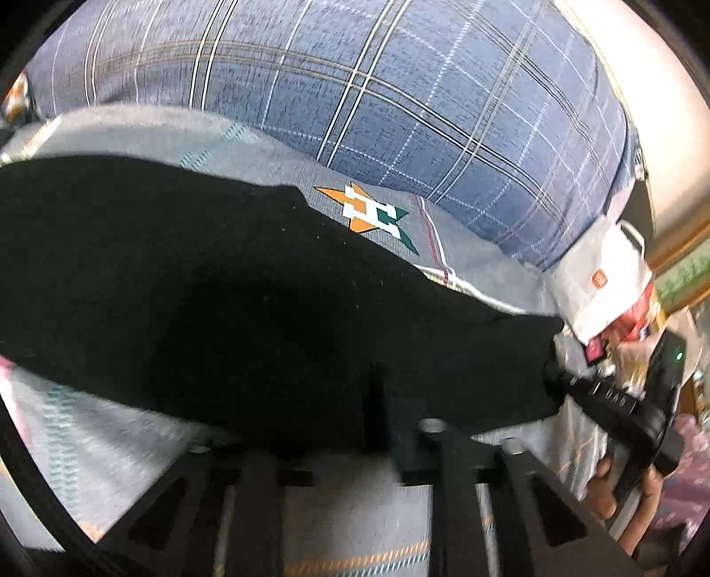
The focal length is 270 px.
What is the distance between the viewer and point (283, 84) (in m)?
0.224

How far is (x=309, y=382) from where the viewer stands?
11.1 cm

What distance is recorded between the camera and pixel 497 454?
0.068m

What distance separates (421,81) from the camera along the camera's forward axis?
23.8 cm

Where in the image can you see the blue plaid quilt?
(400, 102)

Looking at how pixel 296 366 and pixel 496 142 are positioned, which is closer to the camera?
pixel 296 366

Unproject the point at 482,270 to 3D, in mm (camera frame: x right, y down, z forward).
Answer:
(156, -41, 305)

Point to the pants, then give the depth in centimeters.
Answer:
(213,284), 11.3 centimeters

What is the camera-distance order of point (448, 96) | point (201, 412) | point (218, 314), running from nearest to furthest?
1. point (201, 412)
2. point (218, 314)
3. point (448, 96)

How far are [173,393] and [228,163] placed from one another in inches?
7.70

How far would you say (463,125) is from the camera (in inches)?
11.15

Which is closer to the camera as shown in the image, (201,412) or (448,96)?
(201,412)

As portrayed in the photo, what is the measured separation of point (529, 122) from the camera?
10.91 inches

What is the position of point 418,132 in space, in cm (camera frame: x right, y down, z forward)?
(8.2, -21.9, 29.1)

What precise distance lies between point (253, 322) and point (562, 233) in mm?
573

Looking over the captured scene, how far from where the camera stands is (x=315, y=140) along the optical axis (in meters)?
0.289

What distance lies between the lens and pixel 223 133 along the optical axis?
0.214 meters

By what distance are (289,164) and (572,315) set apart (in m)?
0.526

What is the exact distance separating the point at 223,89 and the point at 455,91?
11.04 inches
